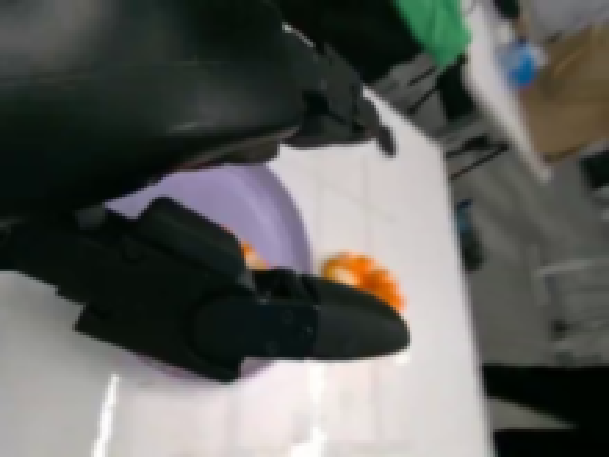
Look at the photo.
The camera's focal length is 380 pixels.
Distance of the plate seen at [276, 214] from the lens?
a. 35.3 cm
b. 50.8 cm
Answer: a. 35.3 cm
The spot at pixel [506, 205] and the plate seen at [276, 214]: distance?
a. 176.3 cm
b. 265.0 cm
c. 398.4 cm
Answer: b. 265.0 cm
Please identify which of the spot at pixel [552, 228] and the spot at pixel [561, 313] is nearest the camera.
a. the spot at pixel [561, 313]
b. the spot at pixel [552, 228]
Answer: a. the spot at pixel [561, 313]
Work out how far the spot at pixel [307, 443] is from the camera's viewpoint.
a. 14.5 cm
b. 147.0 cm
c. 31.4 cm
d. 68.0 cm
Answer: c. 31.4 cm
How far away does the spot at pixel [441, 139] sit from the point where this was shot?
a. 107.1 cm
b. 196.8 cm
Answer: a. 107.1 cm
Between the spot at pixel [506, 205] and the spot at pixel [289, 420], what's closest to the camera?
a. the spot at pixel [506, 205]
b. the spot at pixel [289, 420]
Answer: b. the spot at pixel [289, 420]
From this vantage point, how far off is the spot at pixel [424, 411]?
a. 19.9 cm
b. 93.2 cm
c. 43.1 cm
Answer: c. 43.1 cm
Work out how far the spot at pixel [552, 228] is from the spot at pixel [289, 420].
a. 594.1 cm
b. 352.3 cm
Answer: b. 352.3 cm
